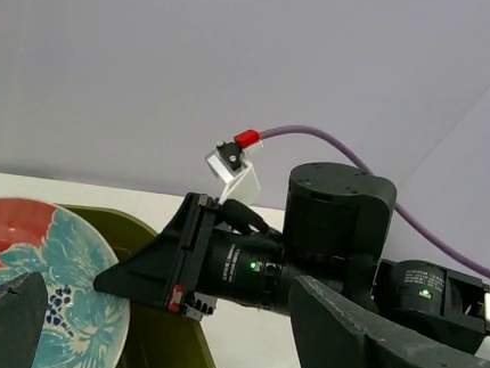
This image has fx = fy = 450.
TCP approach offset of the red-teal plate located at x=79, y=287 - 13cm
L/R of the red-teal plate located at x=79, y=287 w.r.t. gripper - left
